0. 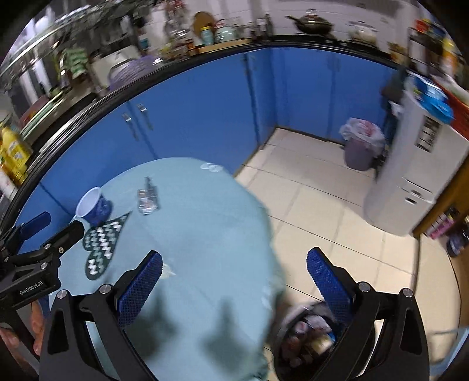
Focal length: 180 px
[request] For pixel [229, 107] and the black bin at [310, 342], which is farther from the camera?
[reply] pixel [229, 107]
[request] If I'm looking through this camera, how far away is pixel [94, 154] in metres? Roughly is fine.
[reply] 0.41
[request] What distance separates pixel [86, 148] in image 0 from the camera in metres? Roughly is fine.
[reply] 0.38
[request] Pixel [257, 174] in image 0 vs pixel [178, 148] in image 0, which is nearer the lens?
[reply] pixel [178, 148] in image 0
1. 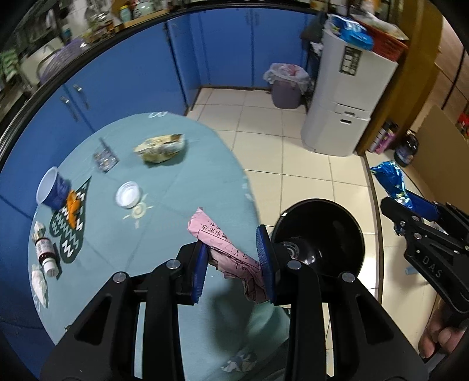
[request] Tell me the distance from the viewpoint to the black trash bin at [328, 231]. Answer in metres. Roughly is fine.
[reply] 0.45
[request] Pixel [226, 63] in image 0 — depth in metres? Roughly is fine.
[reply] 0.71
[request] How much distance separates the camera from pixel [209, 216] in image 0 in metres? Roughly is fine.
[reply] 0.28
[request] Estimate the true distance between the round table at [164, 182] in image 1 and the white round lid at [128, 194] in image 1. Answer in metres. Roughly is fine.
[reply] 0.06
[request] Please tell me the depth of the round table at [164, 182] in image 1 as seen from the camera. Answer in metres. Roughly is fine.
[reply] 0.25
